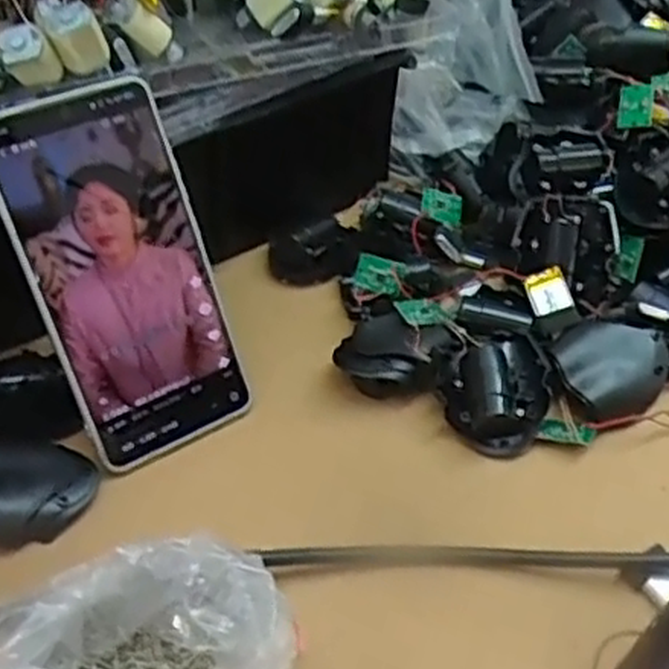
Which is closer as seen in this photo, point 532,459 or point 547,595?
point 547,595

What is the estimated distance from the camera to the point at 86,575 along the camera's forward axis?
12.51 inches

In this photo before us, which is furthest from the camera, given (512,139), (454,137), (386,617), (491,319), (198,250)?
(454,137)

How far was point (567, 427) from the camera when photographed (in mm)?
409

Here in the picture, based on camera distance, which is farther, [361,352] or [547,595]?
[361,352]

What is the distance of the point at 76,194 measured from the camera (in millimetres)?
371

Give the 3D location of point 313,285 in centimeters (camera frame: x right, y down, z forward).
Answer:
(-1.2, -2.8, 50.0)

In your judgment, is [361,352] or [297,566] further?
[361,352]

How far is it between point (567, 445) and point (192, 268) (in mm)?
195

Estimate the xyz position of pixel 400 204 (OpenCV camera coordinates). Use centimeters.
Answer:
(4.0, -7.9, 52.5)

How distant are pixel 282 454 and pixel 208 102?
17.9 cm

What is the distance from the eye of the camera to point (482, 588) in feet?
1.162

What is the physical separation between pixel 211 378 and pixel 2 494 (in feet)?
0.343

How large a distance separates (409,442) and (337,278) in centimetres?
12.4

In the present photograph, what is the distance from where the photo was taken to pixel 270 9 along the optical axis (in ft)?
1.407

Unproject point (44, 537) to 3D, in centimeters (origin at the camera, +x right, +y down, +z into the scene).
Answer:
(-12.4, 8.7, 37.3)

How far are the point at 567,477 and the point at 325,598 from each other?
131mm

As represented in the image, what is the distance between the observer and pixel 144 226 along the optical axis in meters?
0.387

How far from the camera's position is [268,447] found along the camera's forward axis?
41.6cm

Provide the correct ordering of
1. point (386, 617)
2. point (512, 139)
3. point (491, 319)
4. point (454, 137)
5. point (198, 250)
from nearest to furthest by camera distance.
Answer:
1. point (386, 617)
2. point (198, 250)
3. point (491, 319)
4. point (512, 139)
5. point (454, 137)

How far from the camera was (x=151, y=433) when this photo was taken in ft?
1.324

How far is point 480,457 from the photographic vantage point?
0.407m

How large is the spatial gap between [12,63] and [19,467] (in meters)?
0.170
